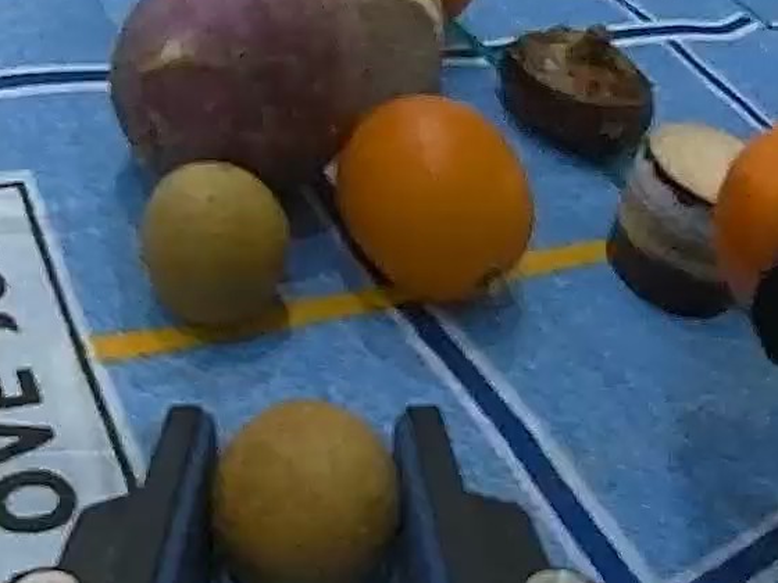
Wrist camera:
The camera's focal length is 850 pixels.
Query: Could a parallel gripper set to 3 inches close around the orange at pixel x=432, y=193? Yes or no?
Result: Yes
Query: Compute the depth of the large purple fruit at pixel x=239, y=56 in camera coordinates. Round it.
Result: 6 inches
